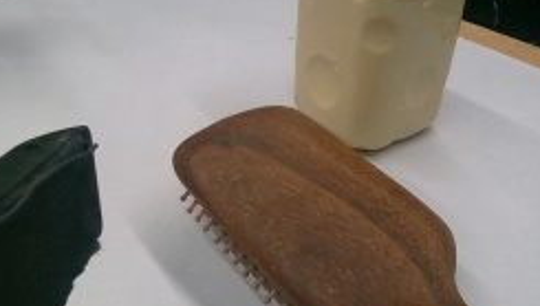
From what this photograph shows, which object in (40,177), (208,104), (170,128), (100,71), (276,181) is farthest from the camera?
(100,71)

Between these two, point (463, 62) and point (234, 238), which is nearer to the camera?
point (234, 238)

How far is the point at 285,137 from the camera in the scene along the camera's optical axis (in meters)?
0.23

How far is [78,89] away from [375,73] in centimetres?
23.0

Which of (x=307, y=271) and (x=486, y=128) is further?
(x=486, y=128)

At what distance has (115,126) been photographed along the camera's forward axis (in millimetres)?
327

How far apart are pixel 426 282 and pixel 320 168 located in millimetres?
66

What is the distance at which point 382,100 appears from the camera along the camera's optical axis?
27.5 centimetres

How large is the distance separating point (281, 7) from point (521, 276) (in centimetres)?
38.6

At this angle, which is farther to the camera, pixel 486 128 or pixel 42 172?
pixel 486 128

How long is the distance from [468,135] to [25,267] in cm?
30.8

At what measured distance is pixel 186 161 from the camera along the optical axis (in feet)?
0.72

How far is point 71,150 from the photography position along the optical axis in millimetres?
80

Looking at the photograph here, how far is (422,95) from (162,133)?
6.68 inches

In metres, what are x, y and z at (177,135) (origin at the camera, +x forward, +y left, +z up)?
(0.319, 0.061, 0.012)

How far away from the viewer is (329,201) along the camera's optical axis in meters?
0.20

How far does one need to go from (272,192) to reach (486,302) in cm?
10.8

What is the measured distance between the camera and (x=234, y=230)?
199mm

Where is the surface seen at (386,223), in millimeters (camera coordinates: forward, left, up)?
(198, -48, -29)

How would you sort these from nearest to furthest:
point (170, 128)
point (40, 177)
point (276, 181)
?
point (40, 177), point (276, 181), point (170, 128)

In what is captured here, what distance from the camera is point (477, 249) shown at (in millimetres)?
239

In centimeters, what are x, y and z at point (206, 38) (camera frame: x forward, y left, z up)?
(45.1, 6.0, 10.9)

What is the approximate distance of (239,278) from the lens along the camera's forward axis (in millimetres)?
226
